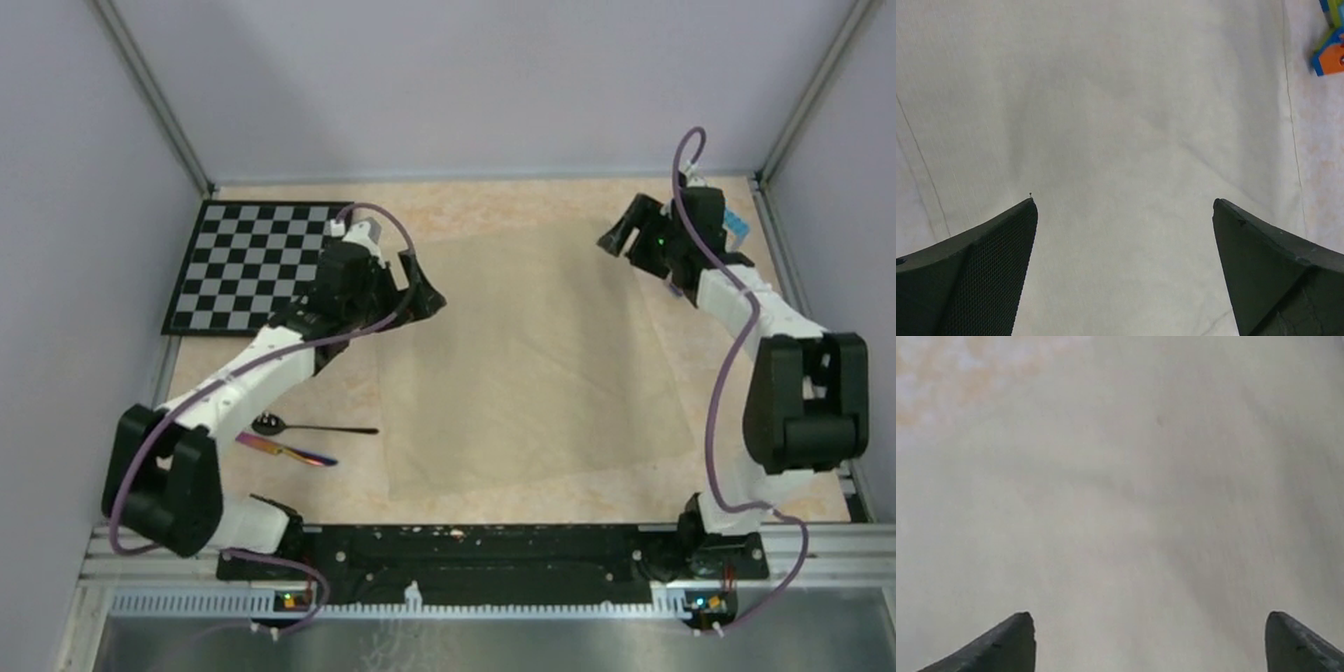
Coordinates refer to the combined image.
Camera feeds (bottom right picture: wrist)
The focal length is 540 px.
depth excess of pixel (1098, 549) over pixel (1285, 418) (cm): 6
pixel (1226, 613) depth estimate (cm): 27
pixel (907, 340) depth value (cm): 44
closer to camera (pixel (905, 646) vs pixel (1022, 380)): pixel (1022, 380)
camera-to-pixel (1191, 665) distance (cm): 28
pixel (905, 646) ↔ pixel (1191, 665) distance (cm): 25
